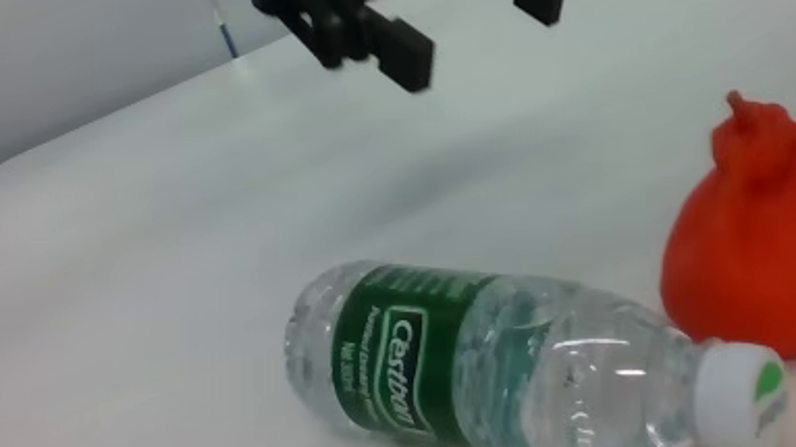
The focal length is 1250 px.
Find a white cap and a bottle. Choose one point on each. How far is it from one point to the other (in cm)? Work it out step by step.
White cap: at (740, 398), depth ≈ 36.5 cm
Bottle: at (526, 373), depth ≈ 39.8 cm
Gap in the image plane ≈ 6.0 cm
Depth gap = 39.8 - 36.5 = 3.3 cm
Straight-line distance = sqrt(gap in the image plane^2 + depth gap^2) = sqrt(6.0^2 + 3.3^2) = 6.8 cm
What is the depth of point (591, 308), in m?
0.404
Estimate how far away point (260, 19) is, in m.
0.931
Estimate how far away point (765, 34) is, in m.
0.672
